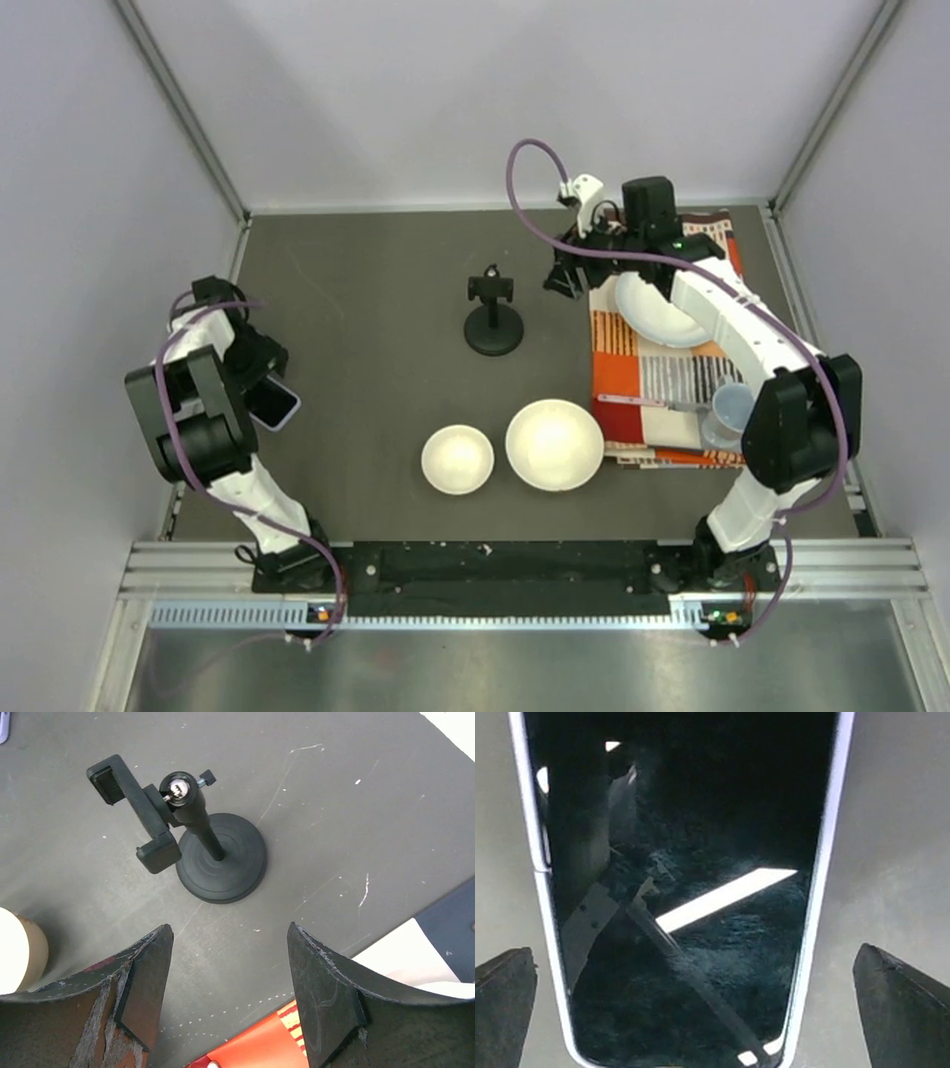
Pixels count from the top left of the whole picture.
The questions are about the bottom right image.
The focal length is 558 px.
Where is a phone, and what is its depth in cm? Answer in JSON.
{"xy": [682, 820], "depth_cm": 13.6}
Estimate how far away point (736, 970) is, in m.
0.16
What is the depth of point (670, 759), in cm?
12.8
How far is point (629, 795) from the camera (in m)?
0.13
